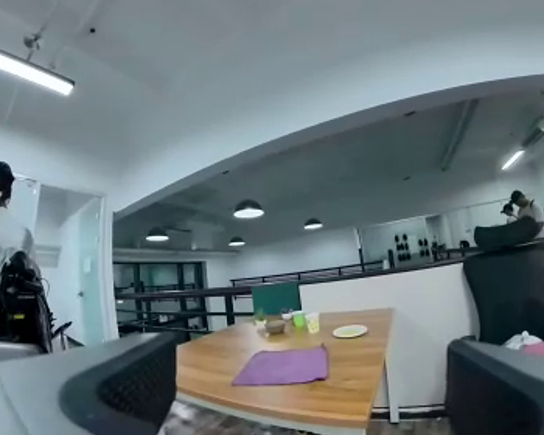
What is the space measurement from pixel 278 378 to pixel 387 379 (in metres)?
1.015

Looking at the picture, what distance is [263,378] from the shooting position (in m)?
0.649

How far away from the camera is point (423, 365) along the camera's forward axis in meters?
1.074

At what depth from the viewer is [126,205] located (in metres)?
3.149

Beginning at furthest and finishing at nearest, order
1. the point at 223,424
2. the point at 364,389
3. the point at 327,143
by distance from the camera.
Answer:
the point at 327,143, the point at 223,424, the point at 364,389

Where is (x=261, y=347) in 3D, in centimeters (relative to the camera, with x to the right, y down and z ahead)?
(-5.8, 57.5, 96.1)

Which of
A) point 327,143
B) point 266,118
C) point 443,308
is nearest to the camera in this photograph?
point 443,308

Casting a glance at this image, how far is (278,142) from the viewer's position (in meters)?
1.991

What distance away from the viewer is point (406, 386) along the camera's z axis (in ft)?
3.626

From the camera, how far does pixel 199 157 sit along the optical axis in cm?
241.6

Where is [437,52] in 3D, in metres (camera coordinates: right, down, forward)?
(1.221, -1.316, 1.310)

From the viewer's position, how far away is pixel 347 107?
1.644m

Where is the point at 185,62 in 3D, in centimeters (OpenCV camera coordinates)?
(-111.2, -189.3, 258.3)

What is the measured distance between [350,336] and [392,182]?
5.257 meters

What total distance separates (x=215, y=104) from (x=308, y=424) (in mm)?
2699

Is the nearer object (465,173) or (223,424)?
(223,424)

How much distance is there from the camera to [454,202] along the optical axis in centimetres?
450.4

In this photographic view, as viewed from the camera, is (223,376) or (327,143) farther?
(327,143)

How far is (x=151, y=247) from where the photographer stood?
596.3cm

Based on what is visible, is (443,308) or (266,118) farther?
(266,118)

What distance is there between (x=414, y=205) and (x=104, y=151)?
624.1 cm

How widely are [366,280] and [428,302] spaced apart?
40.2 cm

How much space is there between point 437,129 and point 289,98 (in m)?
3.381
